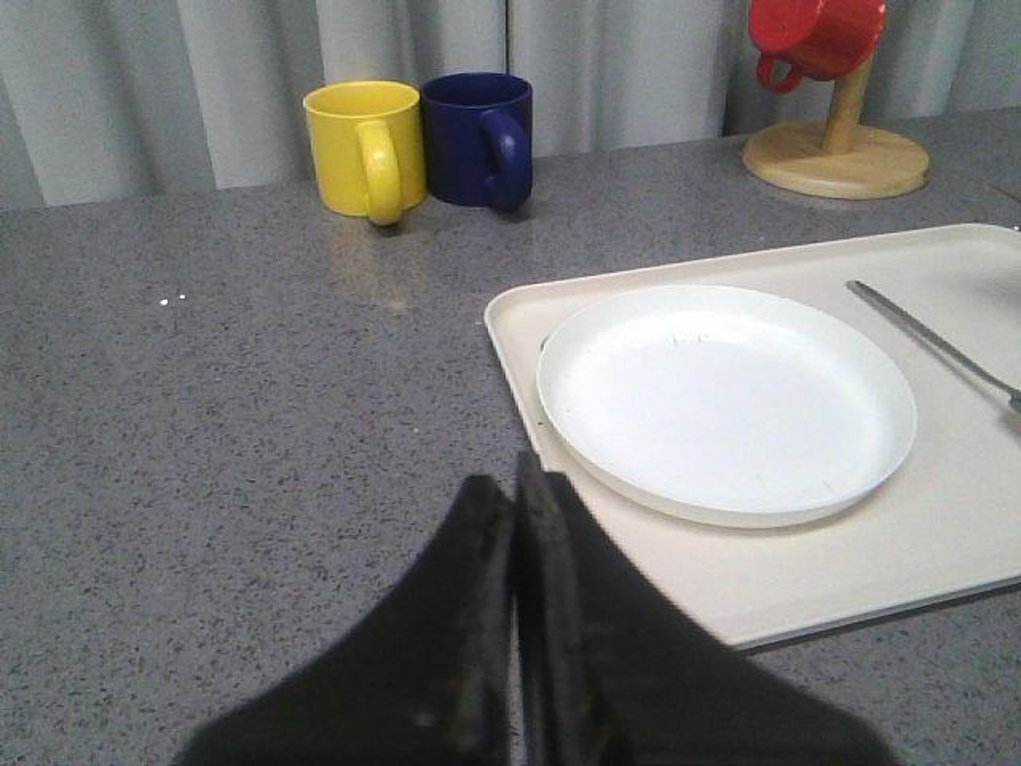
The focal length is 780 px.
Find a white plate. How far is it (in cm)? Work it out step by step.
Location: (725, 406)
Endpoints: (536, 377), (912, 435)
Size in pixels = sqrt((912 - 536)^2 + (435 - 377)^2) = 380 px
Real size ≈ 18.1 cm
Distance from the camera = focal length * real size / size in pixels = 780 * 18.1 / 380 = 37.2 cm
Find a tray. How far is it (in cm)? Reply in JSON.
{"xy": [934, 535], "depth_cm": 33.7}
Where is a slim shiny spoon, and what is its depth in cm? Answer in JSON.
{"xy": [859, 288], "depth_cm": 49.8}
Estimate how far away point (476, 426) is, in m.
0.404
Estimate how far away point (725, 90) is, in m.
0.716
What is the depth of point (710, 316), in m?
0.467
